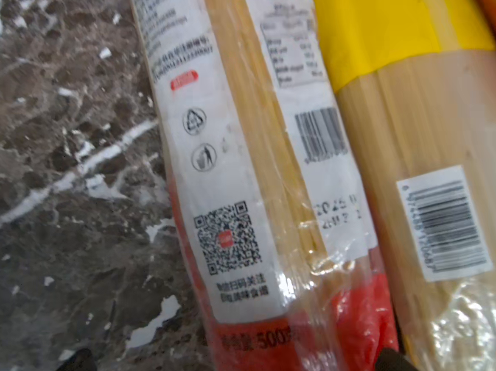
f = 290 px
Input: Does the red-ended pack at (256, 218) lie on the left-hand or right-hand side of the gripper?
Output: right
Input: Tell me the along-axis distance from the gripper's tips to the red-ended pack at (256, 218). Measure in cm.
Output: 3.3cm
